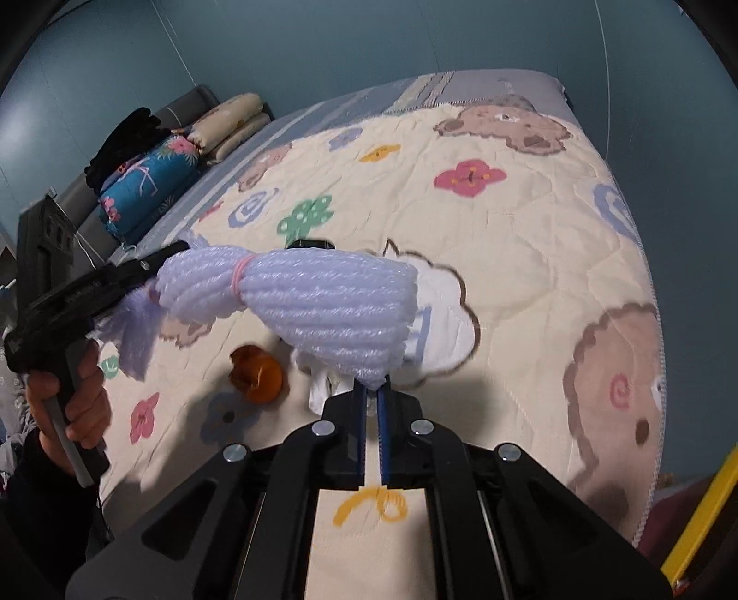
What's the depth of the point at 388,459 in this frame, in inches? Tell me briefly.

The z-distance from the camera to the point at 388,459 is 2.9 in.

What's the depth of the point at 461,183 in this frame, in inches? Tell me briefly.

The z-distance from the camera to the point at 461,183 is 11.7 in.

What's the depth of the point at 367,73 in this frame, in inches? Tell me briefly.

The z-distance from the camera to the point at 367,73 is 47.4 in.

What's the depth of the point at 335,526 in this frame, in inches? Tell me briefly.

The z-distance from the camera to the point at 335,526 is 5.5 in.

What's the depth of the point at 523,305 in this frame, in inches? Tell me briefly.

The z-distance from the camera to the point at 523,305 is 7.4 in.

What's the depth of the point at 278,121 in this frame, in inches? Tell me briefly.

The z-distance from the camera to the point at 278,121 is 58.9 in.

